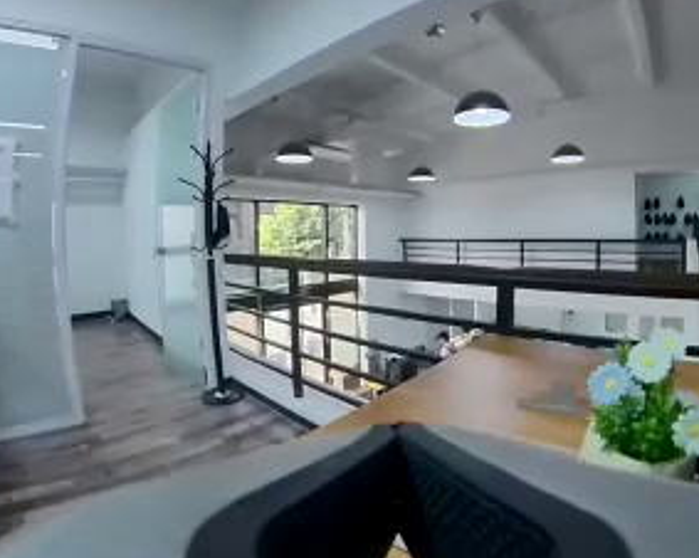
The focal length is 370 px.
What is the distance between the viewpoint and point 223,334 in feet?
8.885

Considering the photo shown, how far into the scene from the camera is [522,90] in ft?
17.743

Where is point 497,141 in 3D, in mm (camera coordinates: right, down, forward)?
(3077, -2874, 7061)

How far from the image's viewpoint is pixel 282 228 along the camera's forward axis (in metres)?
7.621

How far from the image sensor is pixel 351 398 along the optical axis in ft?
7.144

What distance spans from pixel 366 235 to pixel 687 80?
714.7cm

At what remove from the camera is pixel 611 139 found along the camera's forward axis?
18.311ft

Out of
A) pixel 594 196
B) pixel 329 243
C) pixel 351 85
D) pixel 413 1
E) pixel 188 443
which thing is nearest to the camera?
pixel 413 1

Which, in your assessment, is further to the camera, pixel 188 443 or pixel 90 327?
pixel 90 327

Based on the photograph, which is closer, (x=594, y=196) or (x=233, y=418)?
(x=233, y=418)

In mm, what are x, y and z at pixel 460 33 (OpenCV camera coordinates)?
(1346, -3117, 3975)

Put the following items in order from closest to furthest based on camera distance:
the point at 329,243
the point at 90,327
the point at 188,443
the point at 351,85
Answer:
the point at 188,443, the point at 90,327, the point at 351,85, the point at 329,243

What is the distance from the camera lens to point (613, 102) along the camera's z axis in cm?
537.1

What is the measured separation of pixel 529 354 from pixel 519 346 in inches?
3.41

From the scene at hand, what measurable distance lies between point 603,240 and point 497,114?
4936 mm

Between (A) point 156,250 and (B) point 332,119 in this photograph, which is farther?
(B) point 332,119

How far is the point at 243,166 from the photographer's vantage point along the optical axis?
6116 mm

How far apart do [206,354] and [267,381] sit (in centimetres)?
50.9

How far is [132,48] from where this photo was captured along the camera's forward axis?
2.136 metres

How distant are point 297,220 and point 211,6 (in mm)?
5454

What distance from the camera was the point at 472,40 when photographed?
4111 millimetres

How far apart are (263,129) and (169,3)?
13.260ft

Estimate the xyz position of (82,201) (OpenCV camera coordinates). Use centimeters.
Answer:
(-379.0, -100.8, 473.5)
